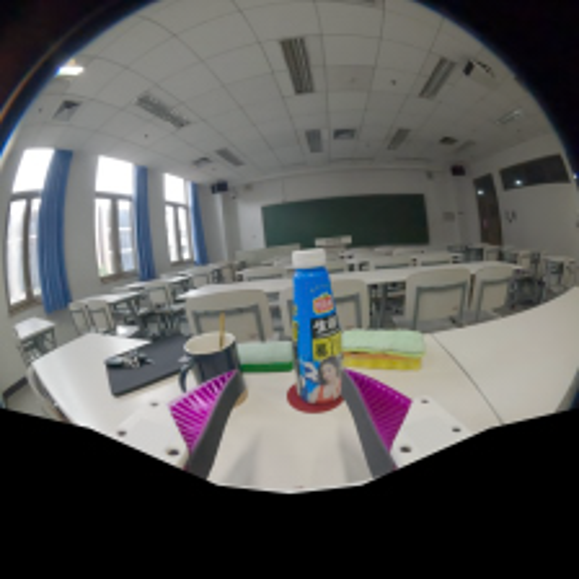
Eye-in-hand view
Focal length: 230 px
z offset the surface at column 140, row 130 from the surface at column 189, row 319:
93.2 cm
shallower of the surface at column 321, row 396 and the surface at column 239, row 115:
the surface at column 321, row 396
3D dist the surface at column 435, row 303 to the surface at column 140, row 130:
394.7 cm
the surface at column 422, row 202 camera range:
549.0 cm
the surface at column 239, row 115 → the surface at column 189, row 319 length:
305.8 cm
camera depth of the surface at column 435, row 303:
106.1 cm
